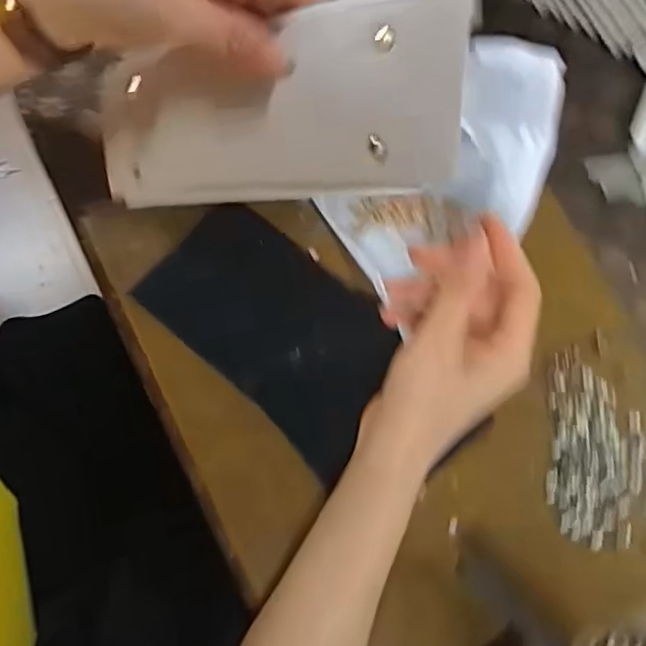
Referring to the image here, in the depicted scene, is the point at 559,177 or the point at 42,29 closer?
the point at 42,29

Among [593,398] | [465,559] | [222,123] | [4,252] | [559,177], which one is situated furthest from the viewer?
[4,252]

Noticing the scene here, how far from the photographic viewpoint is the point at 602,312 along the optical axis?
411 millimetres

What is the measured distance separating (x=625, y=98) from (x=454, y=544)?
1.164 ft

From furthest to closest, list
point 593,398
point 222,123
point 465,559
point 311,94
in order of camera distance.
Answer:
point 593,398 → point 465,559 → point 222,123 → point 311,94

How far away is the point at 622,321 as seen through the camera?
410 mm

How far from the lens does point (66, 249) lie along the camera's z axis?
3.946 feet

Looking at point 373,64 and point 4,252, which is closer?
point 373,64

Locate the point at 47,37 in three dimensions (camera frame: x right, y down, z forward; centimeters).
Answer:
(-15.2, -15.6, 31.3)

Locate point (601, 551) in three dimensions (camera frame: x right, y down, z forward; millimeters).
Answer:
(179, 148, 368)

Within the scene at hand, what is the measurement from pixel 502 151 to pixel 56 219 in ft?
3.561

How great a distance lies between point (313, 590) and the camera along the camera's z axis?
0.322 meters

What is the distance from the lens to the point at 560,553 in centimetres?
35.9

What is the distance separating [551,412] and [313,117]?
0.830ft

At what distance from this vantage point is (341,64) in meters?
0.273

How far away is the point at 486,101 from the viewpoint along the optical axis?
39.1 centimetres

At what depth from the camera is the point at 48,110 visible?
0.442m

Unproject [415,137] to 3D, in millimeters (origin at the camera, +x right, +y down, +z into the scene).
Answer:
(41, -83, 261)

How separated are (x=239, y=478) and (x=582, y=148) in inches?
13.82

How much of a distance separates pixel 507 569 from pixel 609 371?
0.153 meters

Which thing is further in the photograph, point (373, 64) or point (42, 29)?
point (42, 29)

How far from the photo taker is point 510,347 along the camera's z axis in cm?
29.9

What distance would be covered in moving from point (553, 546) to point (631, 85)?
0.347 metres
